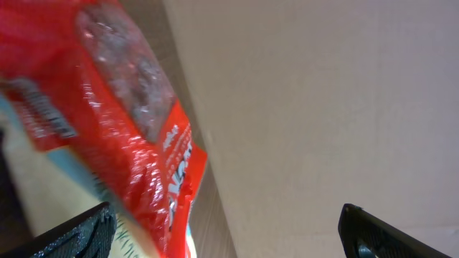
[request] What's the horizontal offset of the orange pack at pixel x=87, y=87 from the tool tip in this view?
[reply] The left/right gap between the gripper fingers and the orange pack at pixel x=87, y=87 measures 7.0 cm left.
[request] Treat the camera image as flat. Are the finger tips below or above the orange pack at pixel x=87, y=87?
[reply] In the camera image, the finger tips are below the orange pack at pixel x=87, y=87.
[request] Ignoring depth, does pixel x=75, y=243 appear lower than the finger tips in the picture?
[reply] Yes.
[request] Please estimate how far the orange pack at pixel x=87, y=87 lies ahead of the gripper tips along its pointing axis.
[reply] The approach depth from the fingertips to the orange pack at pixel x=87, y=87 is about 4.1 cm.
